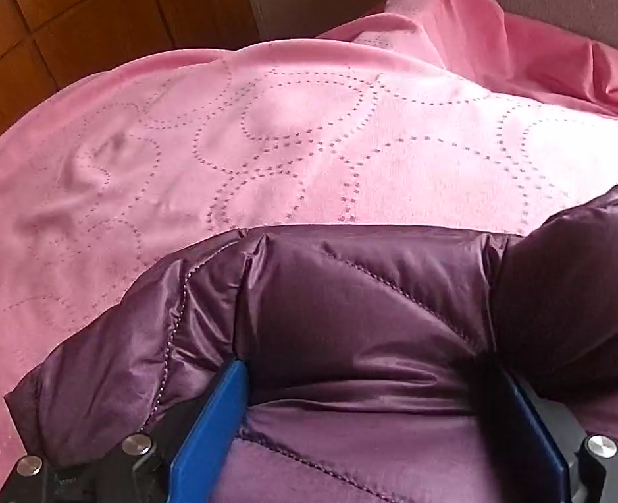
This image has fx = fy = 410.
Find the depth of the puffy dark purple quilted jacket near (378, 325).
Answer: 0.104 m.
Of point (268, 364) and the pink bedspread near (299, 141), which sits deeper in the scene?
Answer: The pink bedspread near (299, 141).
What's the range from the camera to point (564, 429)?
Answer: 0.069 m.
Can you tell me whether point (498, 22) or point (33, 356) is closer to the camera?
Answer: Point (33, 356).
what's the real distance point (498, 22) to the pink bedspread near (299, 141)
Answer: 0.580 m.
Say which is nearer to the lens: point (380, 482) or point (285, 397).
Answer: Point (380, 482).
Estimate how far from the lens point (520, 431) is.
Answer: 0.078 m.
